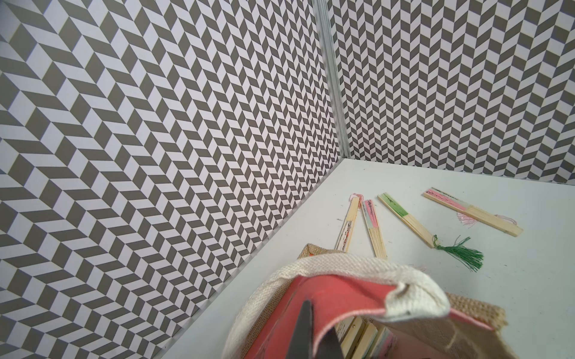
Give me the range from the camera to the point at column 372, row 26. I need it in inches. Maybe 23.4 in.
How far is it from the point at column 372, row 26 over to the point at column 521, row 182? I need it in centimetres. roughly 58.4 cm
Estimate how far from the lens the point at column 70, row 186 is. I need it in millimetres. 306 mm.
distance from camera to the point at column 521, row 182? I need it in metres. Somewhere near 0.540 m.
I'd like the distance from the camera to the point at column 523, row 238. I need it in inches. The depth is 16.8 in.
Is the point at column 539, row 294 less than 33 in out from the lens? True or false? True
